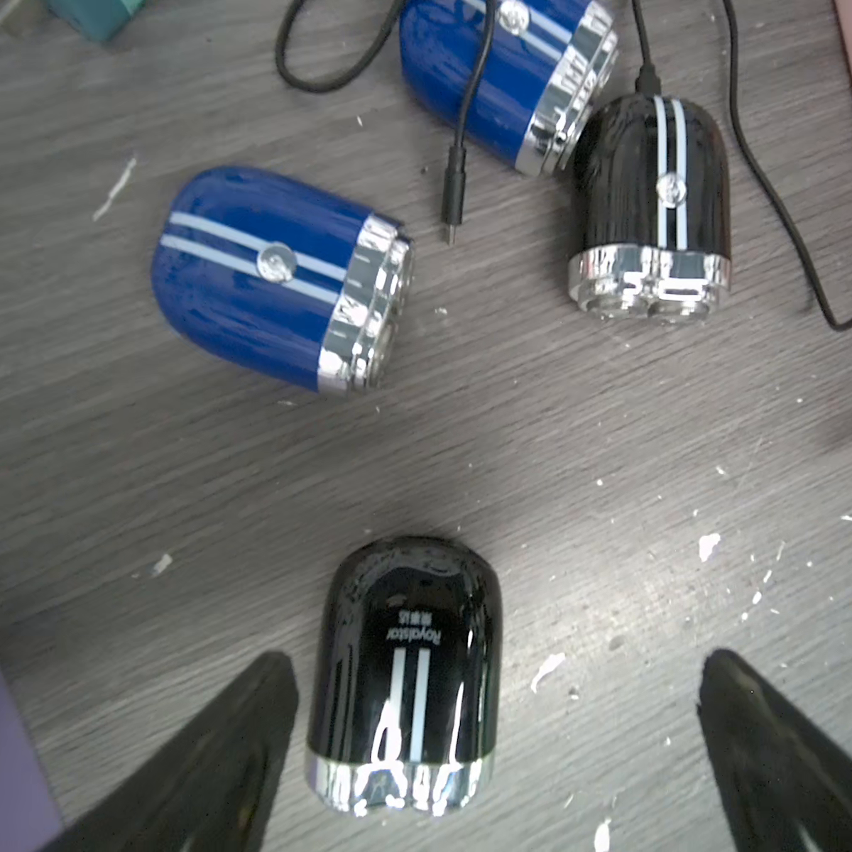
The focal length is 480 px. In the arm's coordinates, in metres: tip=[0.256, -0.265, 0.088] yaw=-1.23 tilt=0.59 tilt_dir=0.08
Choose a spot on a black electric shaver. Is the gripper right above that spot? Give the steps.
Black electric shaver: at (407, 681)
Where the gripper would land: (462, 613)
Offset right in the picture ≈ -0.015 m
Offset up in the picture ≈ -0.016 m
Picture right, in the arm's axes = (cos(yaw), sin(yaw)) = (cos(-1.23), sin(-1.23)) = (0.334, -0.942)
Picture up, in the arm's axes = (-sin(yaw), cos(yaw)) = (0.942, 0.334)
Move = offset right × picture right + offset up × picture up = -0.015 × (0.334, -0.942) + (-0.016) × (0.942, 0.334) = (-0.020, 0.009) m
Goal = tip + move = (0.256, -0.265) + (-0.020, 0.009) = (0.236, -0.256) m
Length of the move = √((-0.020)² + 0.009²) = 0.022 m
Lined up (within 0.02 m)? 0.022 ≥ 0.02, so no
